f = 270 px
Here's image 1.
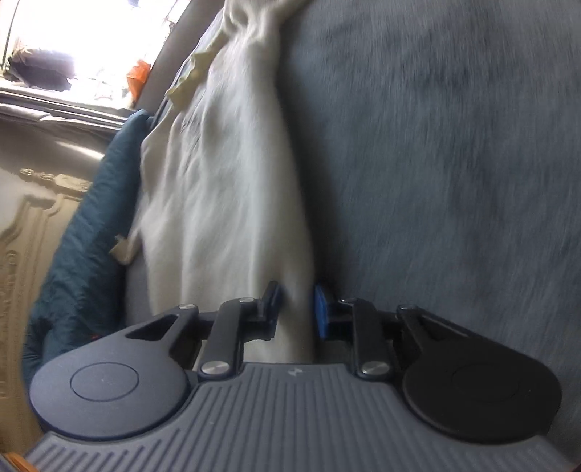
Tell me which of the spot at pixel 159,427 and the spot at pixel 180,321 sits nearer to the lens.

spot at pixel 159,427

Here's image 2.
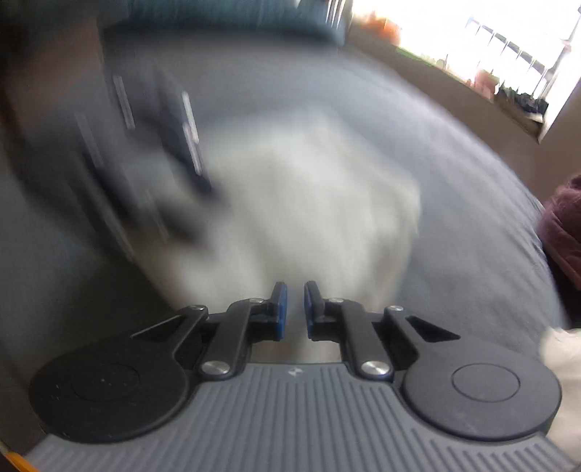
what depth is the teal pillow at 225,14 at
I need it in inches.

23.7

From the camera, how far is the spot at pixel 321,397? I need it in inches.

2.0

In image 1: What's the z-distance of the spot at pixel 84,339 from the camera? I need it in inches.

23.3

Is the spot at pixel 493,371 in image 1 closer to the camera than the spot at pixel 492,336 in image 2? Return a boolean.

True

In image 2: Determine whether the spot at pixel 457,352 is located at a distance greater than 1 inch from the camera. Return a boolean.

True

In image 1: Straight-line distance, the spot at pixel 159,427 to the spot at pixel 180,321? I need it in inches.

1.7

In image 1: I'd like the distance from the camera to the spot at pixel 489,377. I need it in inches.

2.0

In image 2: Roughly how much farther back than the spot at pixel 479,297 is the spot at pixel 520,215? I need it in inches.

7.5

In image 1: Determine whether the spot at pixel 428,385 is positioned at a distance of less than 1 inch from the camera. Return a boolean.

False

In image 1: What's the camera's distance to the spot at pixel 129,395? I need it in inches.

1.8

